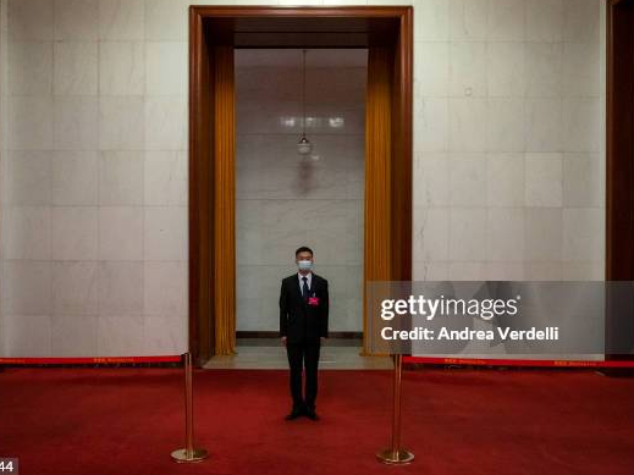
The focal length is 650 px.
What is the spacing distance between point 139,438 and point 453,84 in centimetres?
629

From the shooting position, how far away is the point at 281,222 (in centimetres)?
1247

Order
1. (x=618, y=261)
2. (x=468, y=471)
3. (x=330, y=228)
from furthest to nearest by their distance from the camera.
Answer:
(x=330, y=228) > (x=618, y=261) > (x=468, y=471)

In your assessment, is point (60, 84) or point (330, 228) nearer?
point (60, 84)

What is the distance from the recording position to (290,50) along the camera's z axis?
12193 mm

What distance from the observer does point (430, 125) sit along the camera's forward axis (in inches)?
364

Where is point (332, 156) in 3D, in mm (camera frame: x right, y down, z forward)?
(302, -1545, 12482)

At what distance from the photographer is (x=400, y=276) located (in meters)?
9.31

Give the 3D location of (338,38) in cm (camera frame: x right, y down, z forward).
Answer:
(34, -306, 1001)

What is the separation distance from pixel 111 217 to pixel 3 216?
1.54 meters

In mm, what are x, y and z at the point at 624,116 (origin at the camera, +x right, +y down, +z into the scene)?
(4192, -1649, 8985)

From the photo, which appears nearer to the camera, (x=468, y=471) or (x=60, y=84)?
(x=468, y=471)

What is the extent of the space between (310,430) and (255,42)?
21.0ft

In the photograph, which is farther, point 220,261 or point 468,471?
point 220,261

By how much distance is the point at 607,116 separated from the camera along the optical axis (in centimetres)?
910

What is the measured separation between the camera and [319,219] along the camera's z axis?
40.9 ft

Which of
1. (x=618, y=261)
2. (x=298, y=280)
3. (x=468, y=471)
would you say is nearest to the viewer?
(x=468, y=471)

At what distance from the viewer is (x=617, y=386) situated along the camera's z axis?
826 centimetres

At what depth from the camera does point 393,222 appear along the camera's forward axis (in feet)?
32.4

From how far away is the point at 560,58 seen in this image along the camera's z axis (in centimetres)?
926

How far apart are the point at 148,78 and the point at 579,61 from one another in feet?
19.9

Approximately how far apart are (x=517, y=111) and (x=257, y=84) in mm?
5290

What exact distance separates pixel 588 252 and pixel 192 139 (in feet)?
18.9
